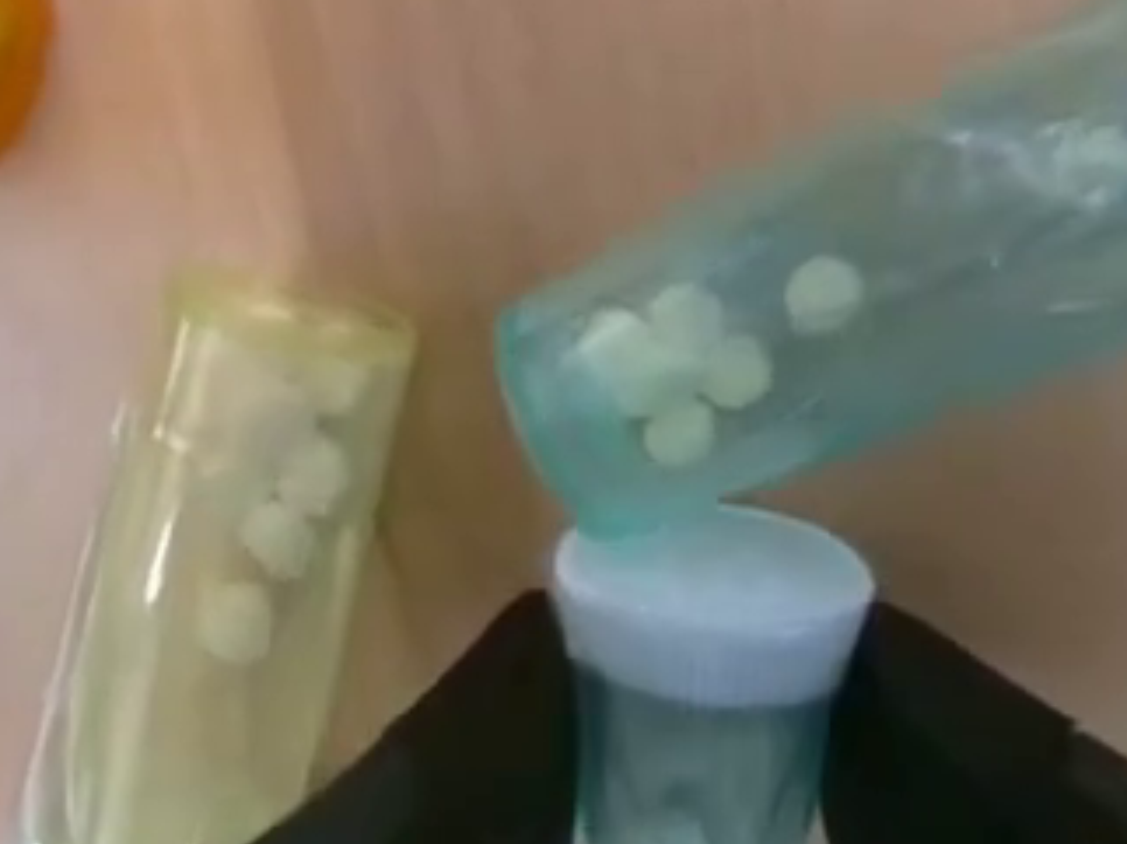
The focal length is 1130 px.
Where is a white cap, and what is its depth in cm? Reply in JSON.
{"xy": [712, 607], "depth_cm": 8.8}
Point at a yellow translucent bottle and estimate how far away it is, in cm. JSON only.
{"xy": [236, 590], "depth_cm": 10.5}
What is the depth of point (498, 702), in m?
0.08
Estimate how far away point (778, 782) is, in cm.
9.1
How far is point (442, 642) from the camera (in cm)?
11.3
